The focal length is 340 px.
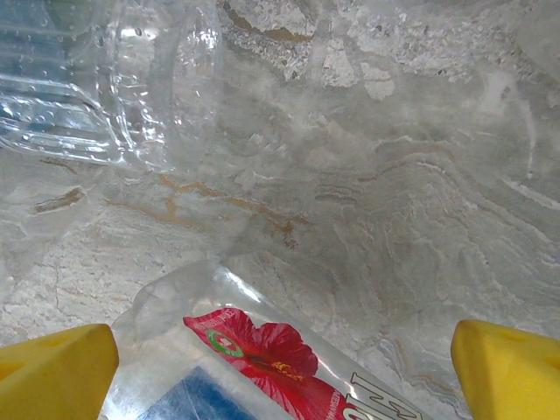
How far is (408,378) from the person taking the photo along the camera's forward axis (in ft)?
0.465

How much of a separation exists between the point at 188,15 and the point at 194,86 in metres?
0.030

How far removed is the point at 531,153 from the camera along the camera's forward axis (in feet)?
0.439

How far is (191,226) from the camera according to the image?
0.484ft

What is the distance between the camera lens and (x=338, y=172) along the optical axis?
0.462 ft

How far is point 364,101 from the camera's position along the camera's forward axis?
13.9 cm

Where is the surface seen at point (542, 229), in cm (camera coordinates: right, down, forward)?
(10.4, 0.8, 13.4)

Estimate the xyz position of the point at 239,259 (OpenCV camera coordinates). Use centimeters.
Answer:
(-1.8, 2.1, 14.6)

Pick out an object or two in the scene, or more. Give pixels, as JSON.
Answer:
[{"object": "flower-label bottle", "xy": [262, 350]}, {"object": "crushed clear bottle", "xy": [88, 79]}]

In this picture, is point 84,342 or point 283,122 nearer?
point 84,342

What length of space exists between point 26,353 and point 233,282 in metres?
0.079

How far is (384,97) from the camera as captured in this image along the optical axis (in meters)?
0.138

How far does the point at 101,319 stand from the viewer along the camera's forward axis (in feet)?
0.503

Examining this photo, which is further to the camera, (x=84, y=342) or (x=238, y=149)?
(x=238, y=149)

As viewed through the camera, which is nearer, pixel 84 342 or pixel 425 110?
pixel 84 342

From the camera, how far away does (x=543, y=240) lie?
135mm

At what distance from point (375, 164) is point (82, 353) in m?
0.117

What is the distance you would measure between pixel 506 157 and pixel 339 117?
68 mm
